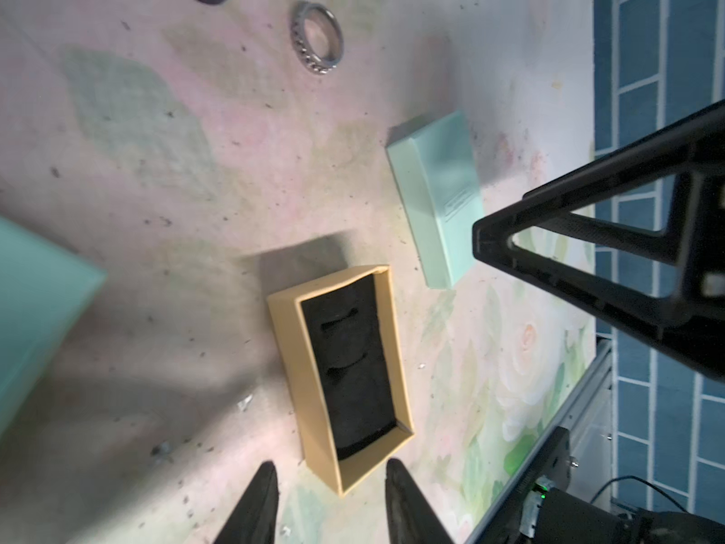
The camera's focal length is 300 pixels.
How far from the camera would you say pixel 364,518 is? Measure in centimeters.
15.6
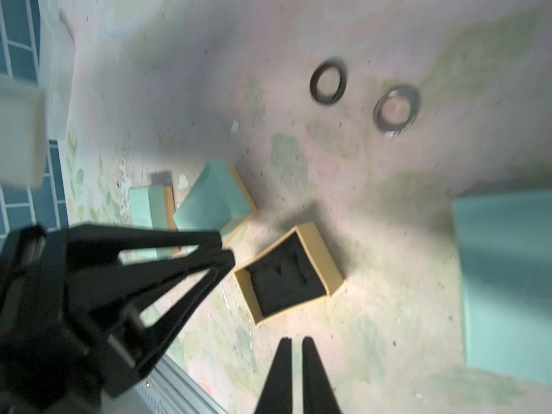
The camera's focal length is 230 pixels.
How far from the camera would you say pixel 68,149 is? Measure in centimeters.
51.8
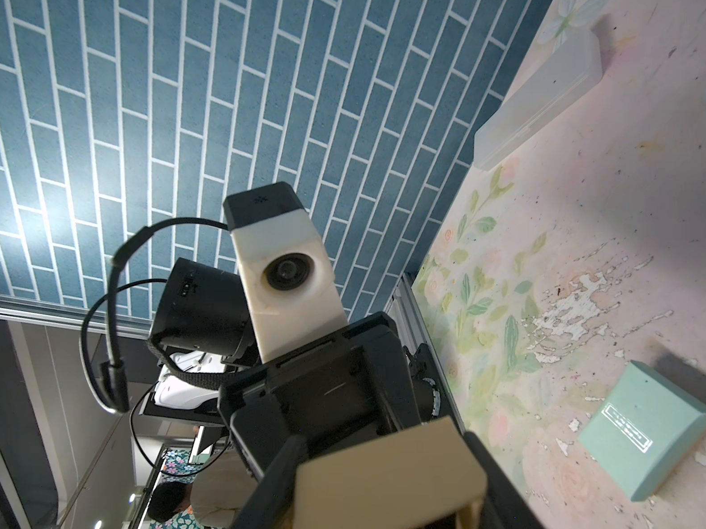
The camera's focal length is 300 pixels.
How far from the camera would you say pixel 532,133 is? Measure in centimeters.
40.8
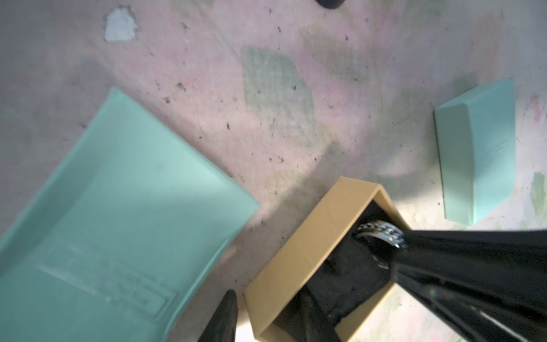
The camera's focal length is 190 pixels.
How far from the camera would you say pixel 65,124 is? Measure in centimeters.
6.5
